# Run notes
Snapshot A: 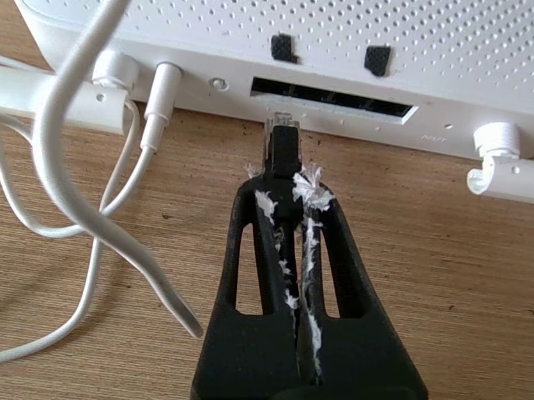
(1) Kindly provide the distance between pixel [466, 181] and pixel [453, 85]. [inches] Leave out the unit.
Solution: 1.8
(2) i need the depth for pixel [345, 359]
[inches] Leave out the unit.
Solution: 2.9
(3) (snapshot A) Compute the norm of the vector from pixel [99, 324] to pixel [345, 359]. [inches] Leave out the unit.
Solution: 3.5
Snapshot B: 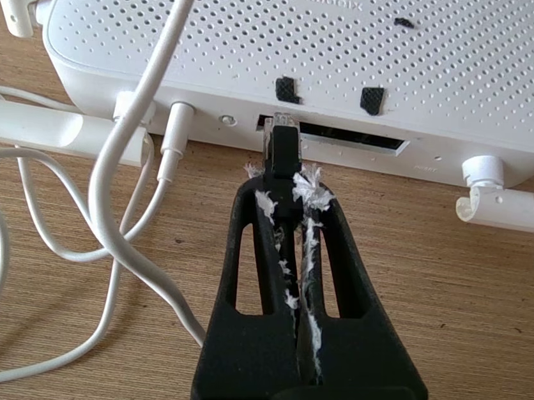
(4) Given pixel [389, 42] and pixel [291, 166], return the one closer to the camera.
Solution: pixel [291, 166]
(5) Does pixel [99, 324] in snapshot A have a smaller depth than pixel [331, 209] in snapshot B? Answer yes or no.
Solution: No
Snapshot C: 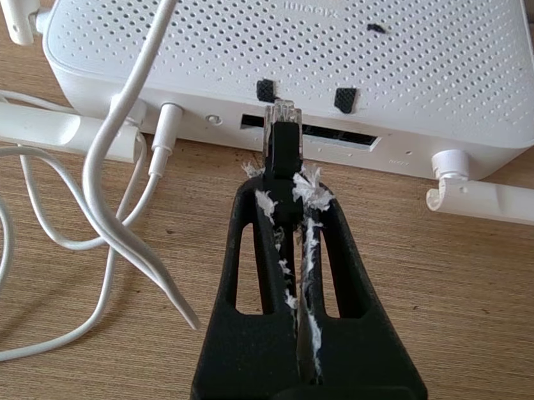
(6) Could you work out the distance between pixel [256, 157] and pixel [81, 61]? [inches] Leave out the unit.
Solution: 3.3
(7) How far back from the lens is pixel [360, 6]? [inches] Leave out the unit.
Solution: 7.2
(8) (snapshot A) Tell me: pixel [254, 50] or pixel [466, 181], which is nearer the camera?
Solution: pixel [254, 50]
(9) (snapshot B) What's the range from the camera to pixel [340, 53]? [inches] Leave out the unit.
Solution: 6.1
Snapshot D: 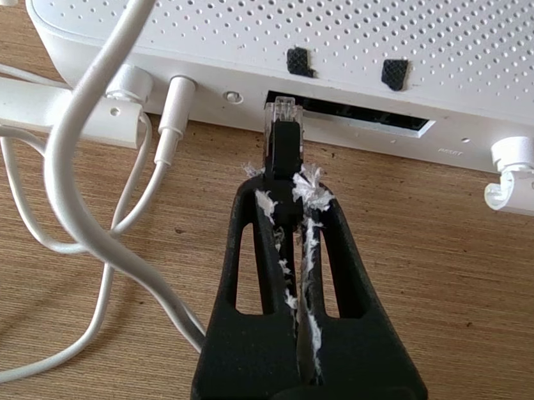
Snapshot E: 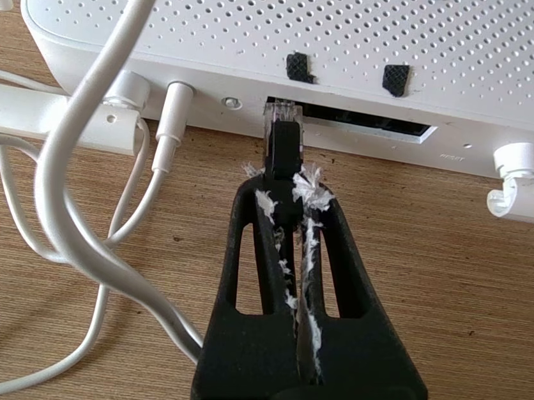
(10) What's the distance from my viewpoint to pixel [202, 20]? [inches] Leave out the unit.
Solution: 5.2
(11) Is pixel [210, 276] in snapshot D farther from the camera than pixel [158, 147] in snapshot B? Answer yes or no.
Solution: No
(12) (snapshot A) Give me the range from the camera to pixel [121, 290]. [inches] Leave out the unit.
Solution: 5.3
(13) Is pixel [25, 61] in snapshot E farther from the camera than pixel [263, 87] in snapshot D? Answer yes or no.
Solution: Yes
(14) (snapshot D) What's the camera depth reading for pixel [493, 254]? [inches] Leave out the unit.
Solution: 6.2
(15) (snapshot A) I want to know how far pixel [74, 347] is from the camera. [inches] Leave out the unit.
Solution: 5.0
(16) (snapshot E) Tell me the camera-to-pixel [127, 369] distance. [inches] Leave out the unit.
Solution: 4.9
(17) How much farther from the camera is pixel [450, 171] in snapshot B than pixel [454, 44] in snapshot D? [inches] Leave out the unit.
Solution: 1.3
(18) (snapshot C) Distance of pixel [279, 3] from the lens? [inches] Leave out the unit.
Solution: 7.0
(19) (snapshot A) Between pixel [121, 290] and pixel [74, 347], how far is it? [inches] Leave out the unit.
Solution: 0.9
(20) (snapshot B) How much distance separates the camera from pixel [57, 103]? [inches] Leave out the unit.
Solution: 6.8
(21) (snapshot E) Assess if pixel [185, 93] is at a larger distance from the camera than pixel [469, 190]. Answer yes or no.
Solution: No
